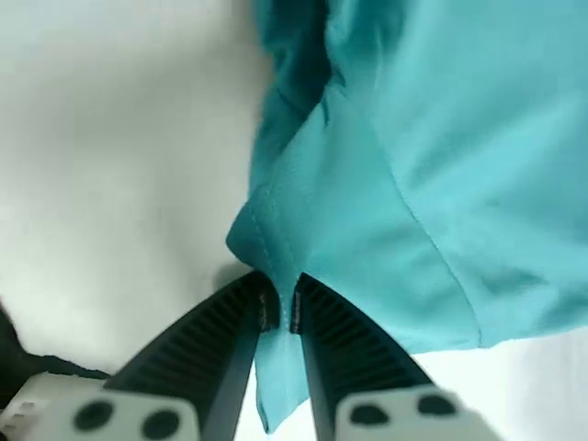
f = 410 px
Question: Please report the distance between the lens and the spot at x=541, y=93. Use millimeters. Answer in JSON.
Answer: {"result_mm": 160}

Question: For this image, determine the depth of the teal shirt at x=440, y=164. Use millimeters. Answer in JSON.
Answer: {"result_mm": 162}

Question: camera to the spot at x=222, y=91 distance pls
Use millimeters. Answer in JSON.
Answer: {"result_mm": 163}

